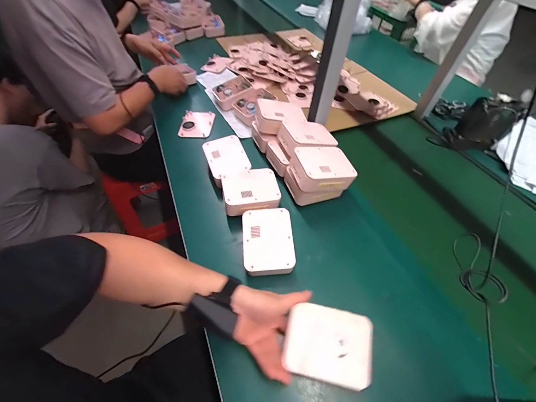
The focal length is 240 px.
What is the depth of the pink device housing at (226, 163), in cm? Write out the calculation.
Endpoints: (203, 143), (221, 187)
True size ≈ 12.5 cm
Apparent size = √((221 - 203)² + (187 - 143)²) = 48 px
Distance = focal length · true size / apparent size = 240 · 12.5 / 48 = 62.5 cm
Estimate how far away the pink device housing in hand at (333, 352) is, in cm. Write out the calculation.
Endpoints: (284, 335), (371, 355)
True size ≈ 13.7 cm
Apparent size = √((371 - 284)² + (355 - 335)²) = 89 px
Distance = focal length · true size / apparent size = 240 · 13.7 / 89 = 36.9 cm
